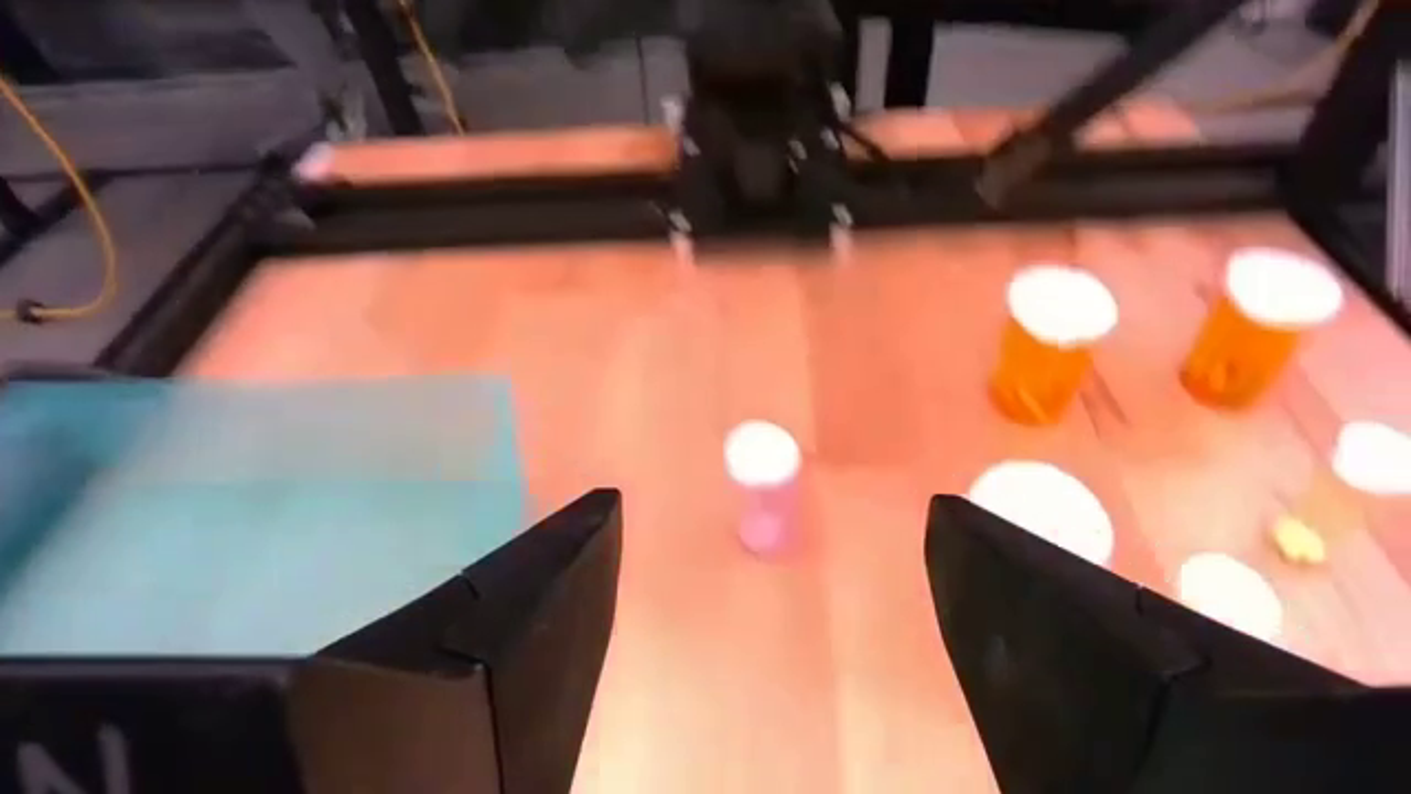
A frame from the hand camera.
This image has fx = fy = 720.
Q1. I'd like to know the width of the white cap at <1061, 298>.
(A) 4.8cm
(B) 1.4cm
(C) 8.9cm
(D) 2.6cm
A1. A

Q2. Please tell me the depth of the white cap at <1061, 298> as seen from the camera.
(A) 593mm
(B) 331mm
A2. B

